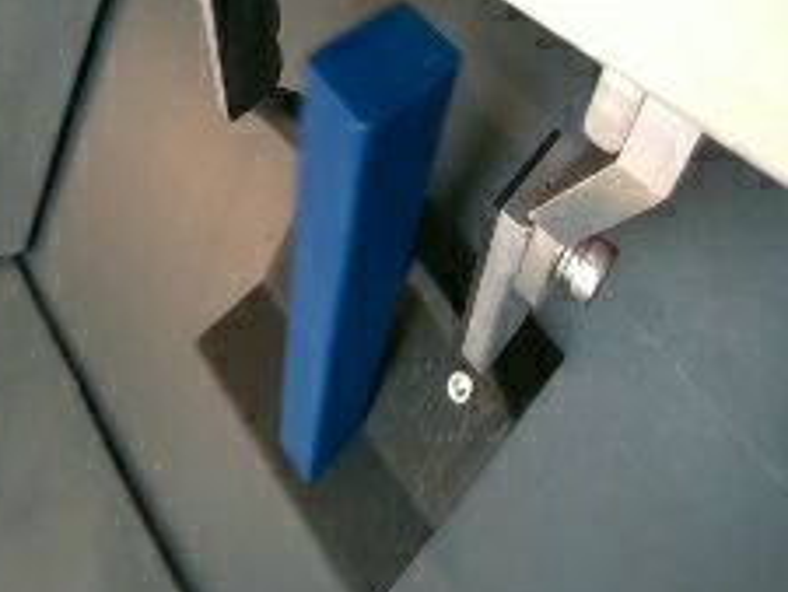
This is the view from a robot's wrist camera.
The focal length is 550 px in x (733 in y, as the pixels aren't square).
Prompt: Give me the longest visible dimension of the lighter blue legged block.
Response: I'd say 14.6cm.

